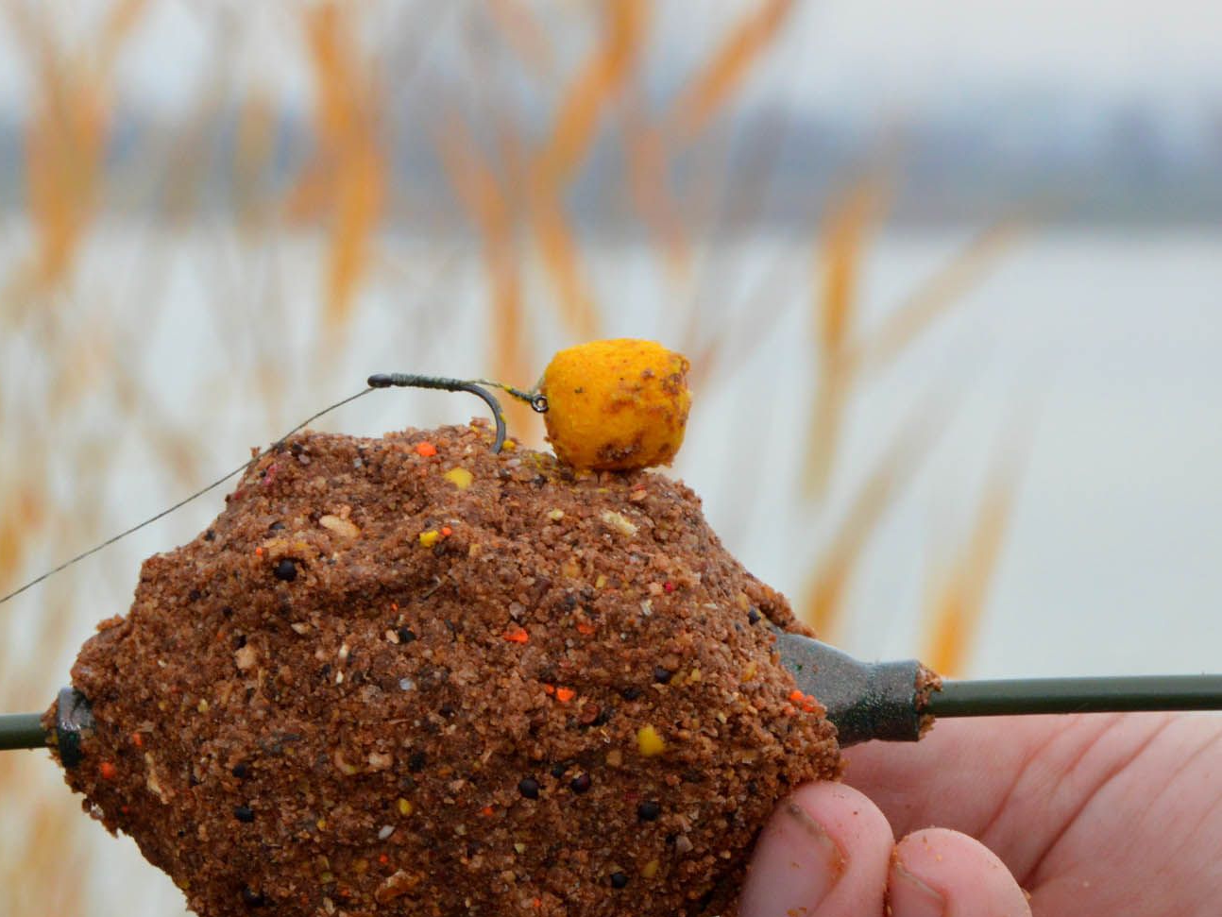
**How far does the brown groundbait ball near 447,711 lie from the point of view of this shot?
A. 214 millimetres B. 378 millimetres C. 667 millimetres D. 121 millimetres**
A

